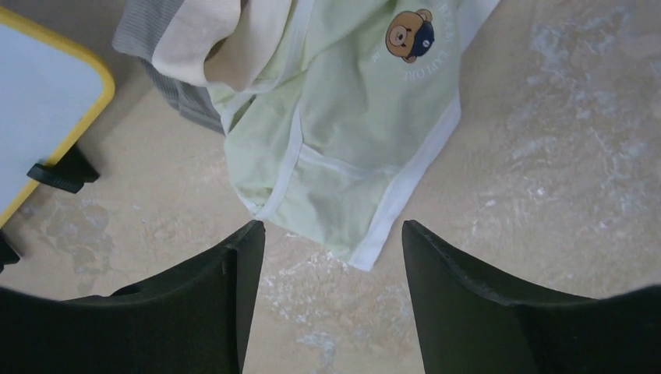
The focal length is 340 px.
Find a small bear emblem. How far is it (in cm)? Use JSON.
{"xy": [409, 35], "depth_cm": 15.4}
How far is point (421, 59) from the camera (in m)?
0.156
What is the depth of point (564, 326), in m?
0.047
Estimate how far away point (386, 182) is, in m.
0.198
